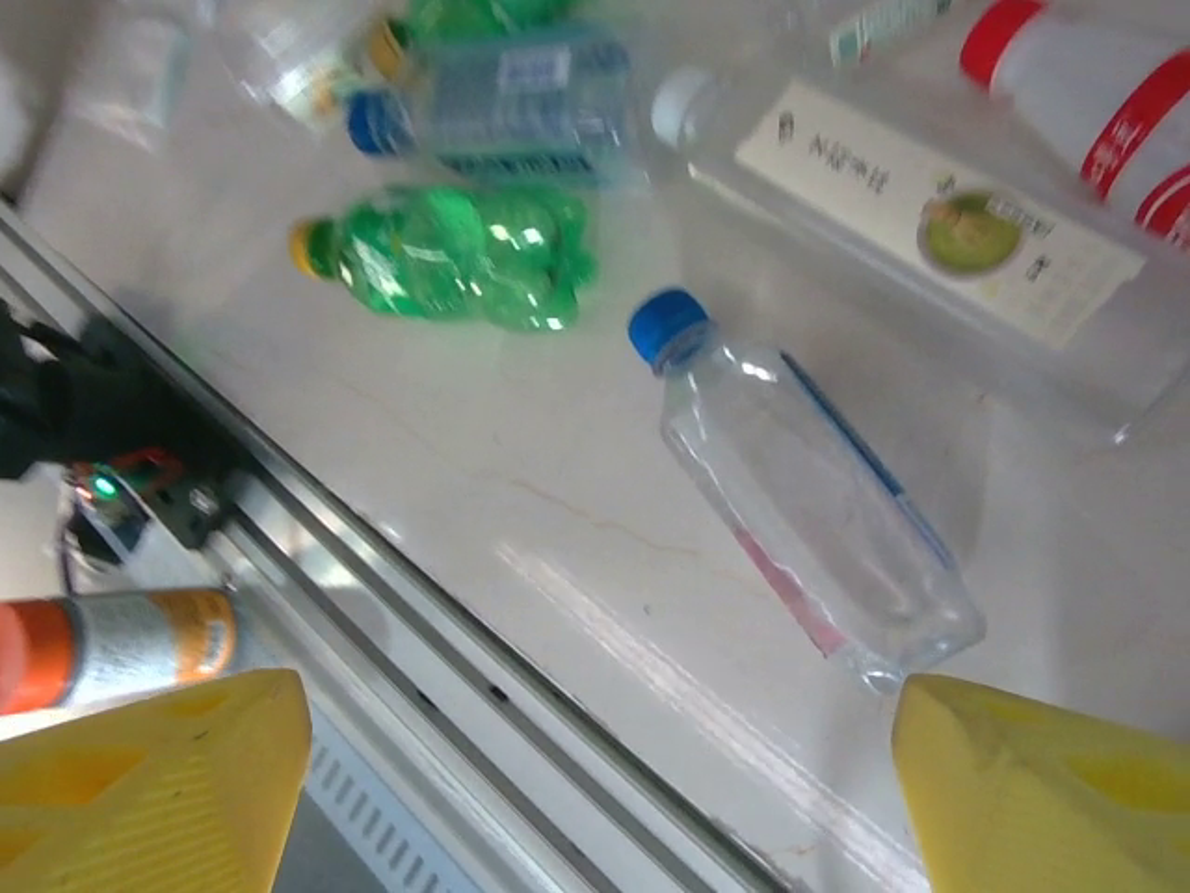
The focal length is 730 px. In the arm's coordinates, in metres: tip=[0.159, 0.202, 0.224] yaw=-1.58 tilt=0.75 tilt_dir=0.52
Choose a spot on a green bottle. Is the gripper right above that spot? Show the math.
Green bottle: at (454, 252)
Where the gripper would land: (831, 614)
Error right in the picture ≈ -0.138 m
Error up in the picture ≈ 0.150 m
Picture right, in the arm's axes = (cos(yaw), sin(yaw)) = (cos(-1.58), sin(-1.58)) = (-0.009, -1.000)
Picture up, in the arm's axes = (-sin(yaw), cos(yaw)) = (1.000, -0.009)
Move = error right × picture right + error up × picture up = -0.138 × (-0.009, -1.000) + 0.150 × (1.000, -0.009) = (0.151, 0.137) m
Target = tip + move = (0.159, 0.202) + (0.151, 0.137) = (0.310, 0.339) m
Distance to move = √(0.151² + 0.137²) = 0.204 m
Lined up (within 0.02 m)? 0.204 ≥ 0.02, so no
